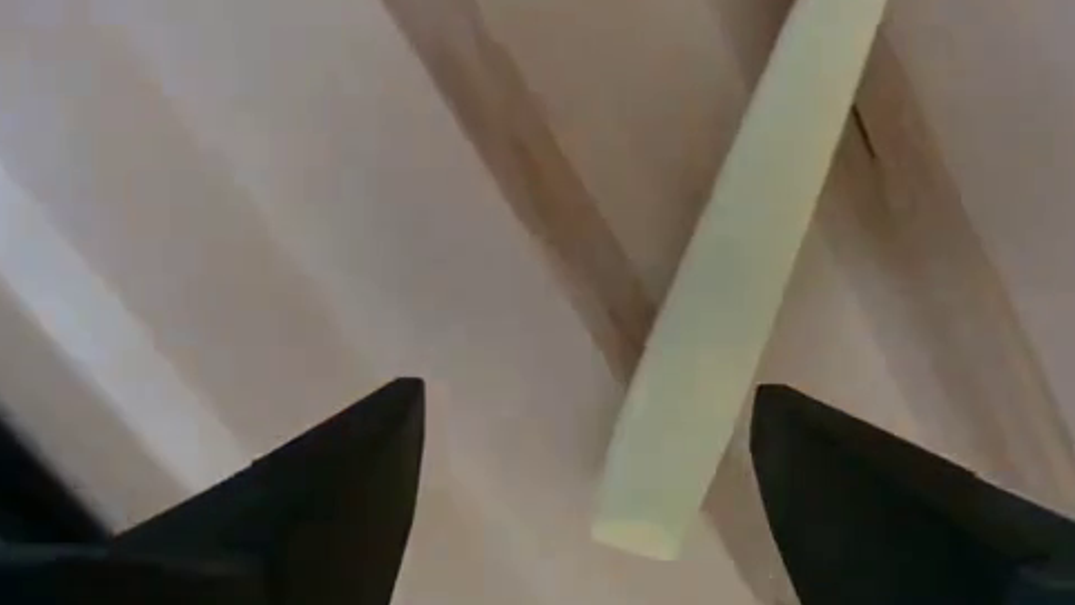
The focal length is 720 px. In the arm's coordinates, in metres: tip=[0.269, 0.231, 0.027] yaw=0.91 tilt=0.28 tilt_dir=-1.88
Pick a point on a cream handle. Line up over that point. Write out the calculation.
Cream handle: pixel (743, 264)
Going straight down, the gripper lands at: (620, 328)
Gap right in the image ≈ 0.019 m
Gap up in the image ≈ 0.021 m
Image right, in the arm's axes = (cos(yaw), sin(yaw)) = (cos(0.91), sin(0.91)) = (0.614, 0.790)
Image up, in the arm's axes = (-sin(yaw), cos(yaw)) = (-0.790, 0.614)
Move = gap right · image right + gap up · image up = 0.019 · (0.614, 0.790) + 0.021 · (-0.790, 0.614) = (-0.005, 0.028) m
New position = tip + move = (0.269, 0.231) + (-0.005, 0.028) = (0.264, 0.259) m
Distance to move = √((-0.005)² + 0.028²) = 0.028 m
Lined up to begin with (within 0.02 m)? 0.028 ≥ 0.02, so no
